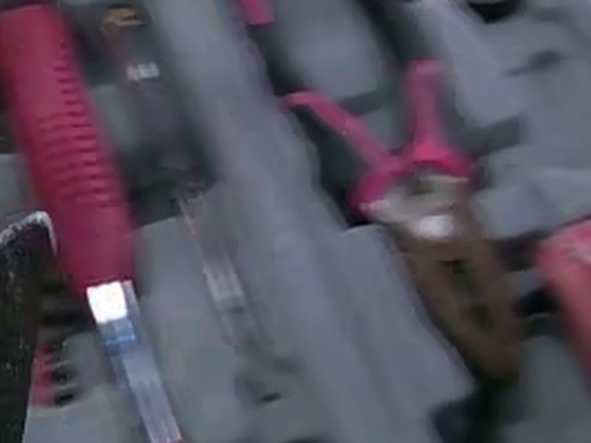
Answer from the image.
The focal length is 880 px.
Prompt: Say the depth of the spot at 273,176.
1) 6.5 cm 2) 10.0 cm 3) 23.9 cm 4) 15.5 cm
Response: 3)

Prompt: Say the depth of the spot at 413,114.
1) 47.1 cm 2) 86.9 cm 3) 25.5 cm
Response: 3)

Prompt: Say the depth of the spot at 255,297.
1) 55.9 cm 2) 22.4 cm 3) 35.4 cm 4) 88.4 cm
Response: 2)

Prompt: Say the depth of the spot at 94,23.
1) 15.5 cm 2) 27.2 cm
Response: 2)

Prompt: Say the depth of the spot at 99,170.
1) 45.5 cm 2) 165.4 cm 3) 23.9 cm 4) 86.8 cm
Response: 3)

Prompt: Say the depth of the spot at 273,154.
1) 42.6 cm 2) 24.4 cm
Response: 2)

